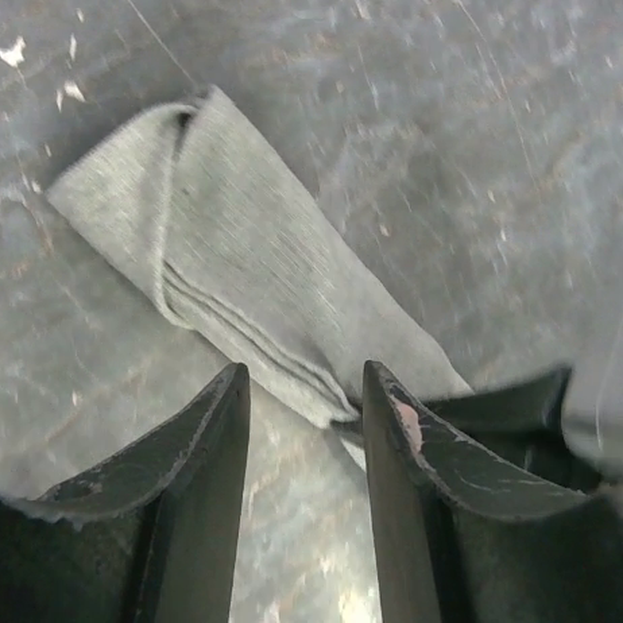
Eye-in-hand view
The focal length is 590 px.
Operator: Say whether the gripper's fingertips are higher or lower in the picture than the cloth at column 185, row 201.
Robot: Lower.
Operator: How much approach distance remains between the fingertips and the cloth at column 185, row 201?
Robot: 10.1 centimetres.
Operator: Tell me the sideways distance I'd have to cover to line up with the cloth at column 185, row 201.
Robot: 4.8 centimetres left.
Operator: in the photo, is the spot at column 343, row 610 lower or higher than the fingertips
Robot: Lower.
